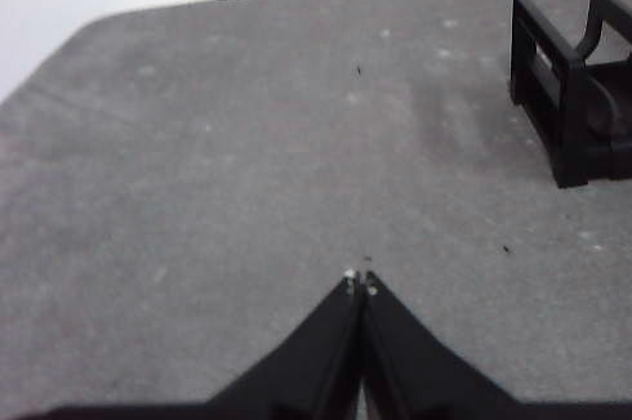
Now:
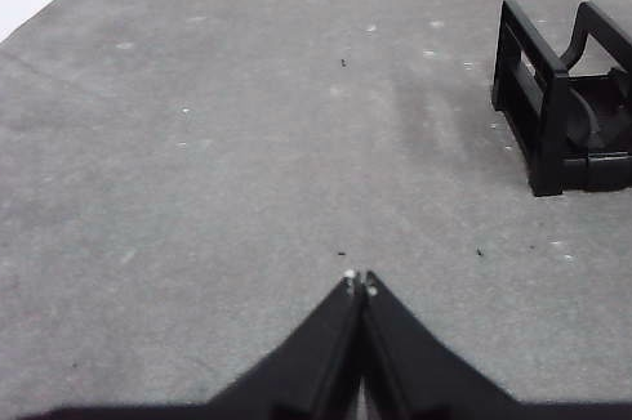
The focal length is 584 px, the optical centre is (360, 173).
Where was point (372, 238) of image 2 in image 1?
[397, 242]
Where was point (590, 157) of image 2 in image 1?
[612, 145]
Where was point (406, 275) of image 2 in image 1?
[433, 275]
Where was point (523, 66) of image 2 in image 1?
[538, 58]
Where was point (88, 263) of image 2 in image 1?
[122, 283]
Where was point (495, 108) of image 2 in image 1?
[514, 102]
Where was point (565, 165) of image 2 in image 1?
[588, 154]
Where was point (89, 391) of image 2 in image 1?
hidden
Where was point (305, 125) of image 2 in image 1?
[324, 134]
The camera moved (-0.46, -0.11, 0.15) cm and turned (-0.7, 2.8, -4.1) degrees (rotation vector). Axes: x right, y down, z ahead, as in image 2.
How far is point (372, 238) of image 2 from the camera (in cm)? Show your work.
In image 1: (397, 242)
Lens distortion: small
With the camera's turn undone = (397, 242) rotated by (0.7, -2.8, 4.1) degrees = (364, 236)
Parallax in x = 364 - 372 = -8 px, too small to triangulate
Depth: about 32.1 cm
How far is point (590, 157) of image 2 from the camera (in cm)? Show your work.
In image 1: (612, 145)
Lens distortion: small
With the camera's turn undone = (612, 145) rotated by (0.7, -2.8, 4.1) degrees = (581, 155)
Parallax in x = 581 - 590 = -9 px, too small to triangulate
Depth: about 33.8 cm
